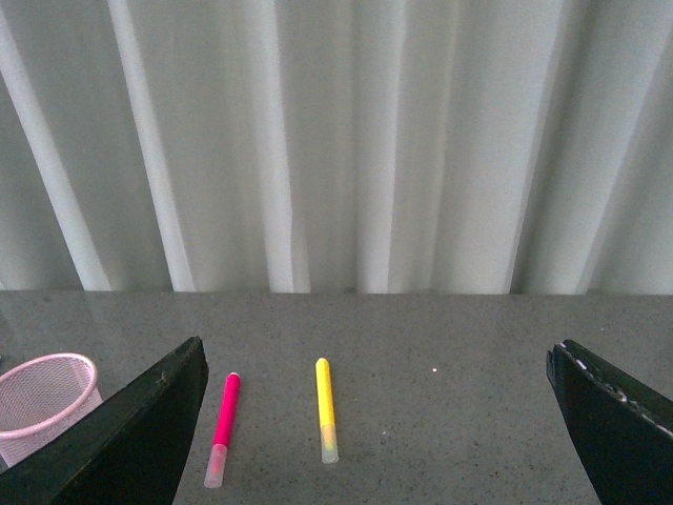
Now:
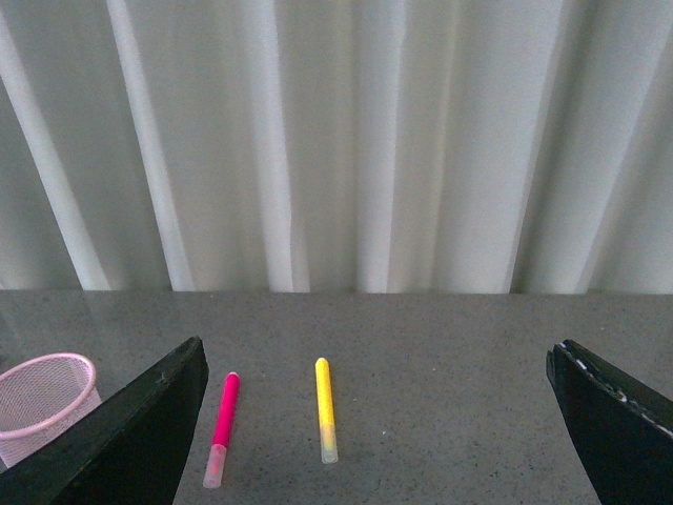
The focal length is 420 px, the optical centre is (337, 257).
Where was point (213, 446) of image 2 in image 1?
[214, 446]
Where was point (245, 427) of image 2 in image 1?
[246, 427]
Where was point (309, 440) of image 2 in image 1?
[310, 440]
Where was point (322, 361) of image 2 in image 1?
[322, 361]
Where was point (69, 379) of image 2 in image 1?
[71, 379]
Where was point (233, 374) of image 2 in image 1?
[234, 374]
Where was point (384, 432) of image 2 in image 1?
[384, 433]
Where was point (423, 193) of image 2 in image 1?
[423, 193]
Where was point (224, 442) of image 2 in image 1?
[225, 442]
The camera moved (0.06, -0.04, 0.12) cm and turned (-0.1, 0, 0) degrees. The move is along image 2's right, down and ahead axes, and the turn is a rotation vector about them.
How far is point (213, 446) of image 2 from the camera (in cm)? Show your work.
Same point in image 1: (214, 446)
Lens distortion: small
Without the rotation = (214, 446) rotated by (0.1, 0, 0) degrees = (214, 445)
Shift in x = 214 - 213 = 1 px, too small to triangulate
Depth ≈ 39.9 cm
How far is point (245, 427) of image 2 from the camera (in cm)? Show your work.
Same point in image 1: (246, 427)
Lens distortion: small
Without the rotation = (246, 427) rotated by (0.1, 0, 0) degrees = (246, 426)
Shift in x = 246 - 245 = 1 px, too small to triangulate
Depth ≈ 42.6 cm
